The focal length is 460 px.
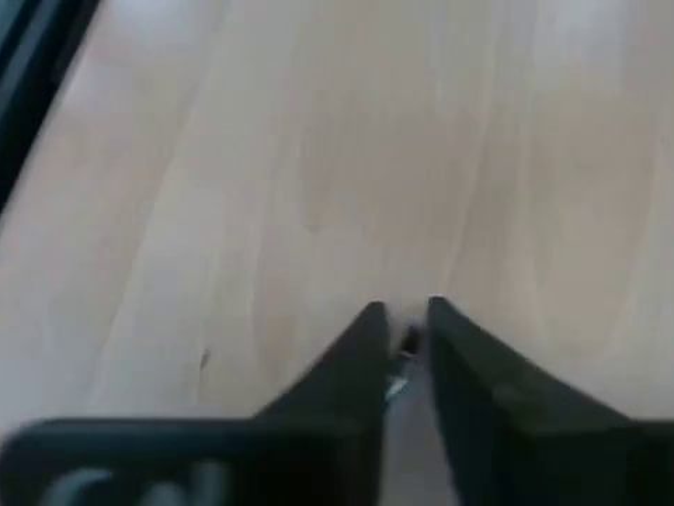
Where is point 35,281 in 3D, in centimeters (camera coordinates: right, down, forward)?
(-7.8, 0.7, 12.0)

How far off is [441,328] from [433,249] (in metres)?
0.03

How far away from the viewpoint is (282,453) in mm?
34

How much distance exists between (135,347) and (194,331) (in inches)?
0.59

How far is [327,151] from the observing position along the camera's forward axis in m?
0.12

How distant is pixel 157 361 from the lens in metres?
0.11

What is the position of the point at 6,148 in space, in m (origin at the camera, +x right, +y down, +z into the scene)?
(-0.094, -0.030, 0.133)

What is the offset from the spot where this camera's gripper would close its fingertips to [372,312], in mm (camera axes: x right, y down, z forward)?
(-7, -6, -9)

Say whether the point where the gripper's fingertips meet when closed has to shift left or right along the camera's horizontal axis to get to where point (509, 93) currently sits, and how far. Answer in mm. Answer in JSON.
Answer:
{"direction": "right", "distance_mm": 31}

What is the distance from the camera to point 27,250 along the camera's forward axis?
0.404 feet

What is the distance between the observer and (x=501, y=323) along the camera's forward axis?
104 millimetres

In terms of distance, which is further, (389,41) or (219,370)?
(389,41)

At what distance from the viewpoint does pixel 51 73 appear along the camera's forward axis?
0.14 m

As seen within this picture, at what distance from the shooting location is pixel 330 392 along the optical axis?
0.06 m

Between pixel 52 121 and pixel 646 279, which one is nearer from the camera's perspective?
pixel 646 279

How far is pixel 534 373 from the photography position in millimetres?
70

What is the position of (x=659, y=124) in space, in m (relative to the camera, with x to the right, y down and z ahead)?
(0.085, -0.034, 0.116)

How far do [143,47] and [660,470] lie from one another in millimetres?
153

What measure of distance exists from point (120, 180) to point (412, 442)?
10.1cm

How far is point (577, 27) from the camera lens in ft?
0.41

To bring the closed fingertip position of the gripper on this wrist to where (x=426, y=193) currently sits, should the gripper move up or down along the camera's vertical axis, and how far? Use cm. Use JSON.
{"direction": "up", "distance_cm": 3.4}

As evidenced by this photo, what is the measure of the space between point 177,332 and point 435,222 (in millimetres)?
68

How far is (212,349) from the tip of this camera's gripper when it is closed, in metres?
0.04

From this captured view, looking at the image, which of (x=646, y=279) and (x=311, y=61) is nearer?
(x=646, y=279)
